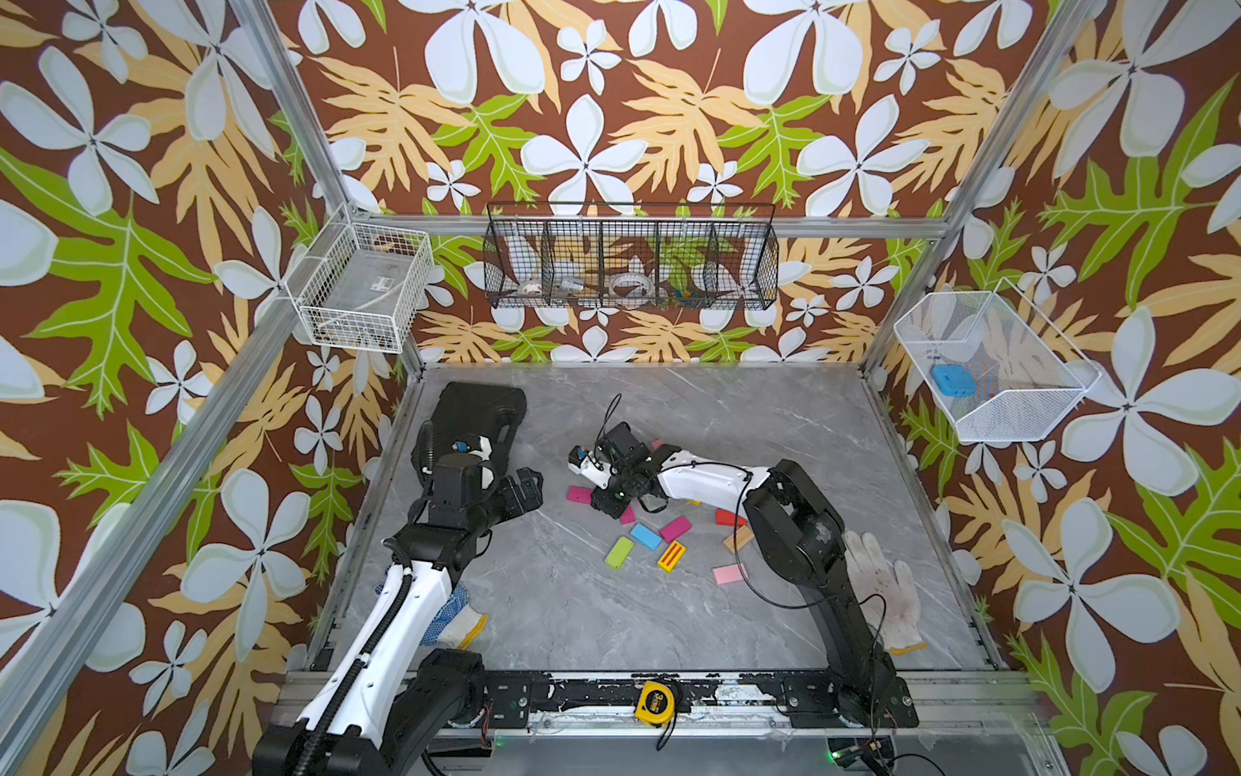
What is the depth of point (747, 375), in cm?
122.2
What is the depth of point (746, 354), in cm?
124.1
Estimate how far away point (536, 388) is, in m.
1.21
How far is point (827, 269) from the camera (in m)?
1.04
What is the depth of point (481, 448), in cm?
74.9
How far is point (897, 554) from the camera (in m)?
0.91
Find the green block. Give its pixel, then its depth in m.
(615, 558), 0.902 m
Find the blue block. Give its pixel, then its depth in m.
(649, 538), 0.922 m
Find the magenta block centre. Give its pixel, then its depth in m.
(677, 528), 0.949 m
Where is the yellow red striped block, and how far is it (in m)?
(673, 555), 0.900 m
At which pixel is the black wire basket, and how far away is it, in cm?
(570, 256), 101.6 cm
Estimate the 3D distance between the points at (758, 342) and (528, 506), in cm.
75.6
